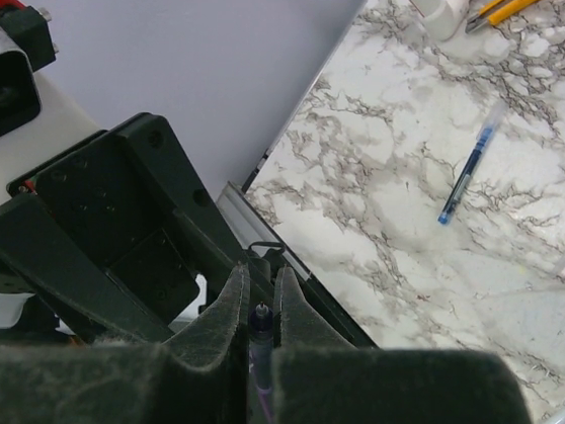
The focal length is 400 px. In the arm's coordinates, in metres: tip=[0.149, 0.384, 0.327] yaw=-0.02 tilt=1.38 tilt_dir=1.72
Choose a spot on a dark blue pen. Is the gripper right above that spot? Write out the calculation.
Dark blue pen: at (490, 125)
Going straight down, the gripper lands at: (513, 352)
Offset right in the image ≈ 0.035 m, ignoring height (the point only appears left of the landing spot because of the viewpoint)
Offset up in the image ≈ 0.231 m
Image right, in the arm's axes = (cos(yaw), sin(yaw)) = (cos(-0.02), sin(-0.02)) = (1.000, -0.020)
Image up, in the arm's axes = (-sin(yaw), cos(yaw)) = (0.020, 1.000)
Move = offset right × image right + offset up × image up = 0.035 × (1.000, -0.020) + 0.231 × (0.020, 1.000) = (0.040, 0.230) m
New position = tip + move = (0.149, 0.384) + (0.040, 0.230) = (0.189, 0.614) m
Distance to move = √(0.040² + 0.230²) = 0.233 m
Lined up (within 0.02 m)? 0.233 ≥ 0.02, so no
